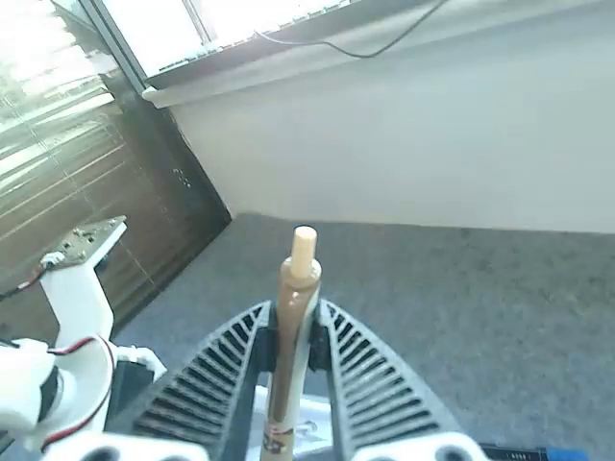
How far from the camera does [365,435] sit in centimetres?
8.1

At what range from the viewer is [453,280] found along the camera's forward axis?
508mm

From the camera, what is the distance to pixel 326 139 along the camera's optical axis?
591 mm

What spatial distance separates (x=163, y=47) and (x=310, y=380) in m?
0.599

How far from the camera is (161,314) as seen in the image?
69.0 centimetres

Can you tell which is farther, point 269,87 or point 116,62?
point 116,62

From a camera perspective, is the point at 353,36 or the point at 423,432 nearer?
the point at 423,432

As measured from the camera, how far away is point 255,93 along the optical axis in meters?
0.600

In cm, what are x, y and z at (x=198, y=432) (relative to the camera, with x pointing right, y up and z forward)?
(-2.3, -3.8, 8.2)

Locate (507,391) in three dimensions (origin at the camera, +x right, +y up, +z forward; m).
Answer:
(0.164, -0.140, 0.379)

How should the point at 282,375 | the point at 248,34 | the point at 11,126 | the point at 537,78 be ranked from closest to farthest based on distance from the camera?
1. the point at 282,375
2. the point at 537,78
3. the point at 248,34
4. the point at 11,126

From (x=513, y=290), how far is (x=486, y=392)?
0.126 metres

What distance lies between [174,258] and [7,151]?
0.306 m

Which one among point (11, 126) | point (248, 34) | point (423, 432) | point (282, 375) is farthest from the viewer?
point (11, 126)

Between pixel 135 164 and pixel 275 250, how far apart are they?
0.914 feet

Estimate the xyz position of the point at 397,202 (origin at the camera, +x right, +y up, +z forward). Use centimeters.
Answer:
(10.7, 4.0, 59.9)

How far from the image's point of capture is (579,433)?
0.331 metres

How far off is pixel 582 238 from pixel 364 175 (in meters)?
0.271

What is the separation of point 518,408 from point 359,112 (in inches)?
14.15

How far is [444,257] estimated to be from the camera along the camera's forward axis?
0.547 m

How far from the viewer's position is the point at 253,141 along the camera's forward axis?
0.670m

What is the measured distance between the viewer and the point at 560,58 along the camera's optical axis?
0.390 m

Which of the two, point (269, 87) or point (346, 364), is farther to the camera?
point (269, 87)
